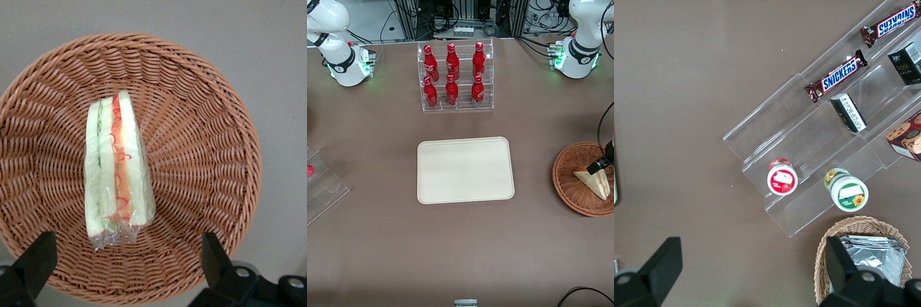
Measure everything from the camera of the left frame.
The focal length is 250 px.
| the sandwich at (117, 167) in-plane end effector correction (centimeters) | 1.4 left and 3.6 up |
| end effector aim correction toward the basket at (211, 134) (centimeters) | 8.7 right and 5.6 up |
| TCP approach offset of the sandwich at (117, 167) (centimeters) | 4.6 |
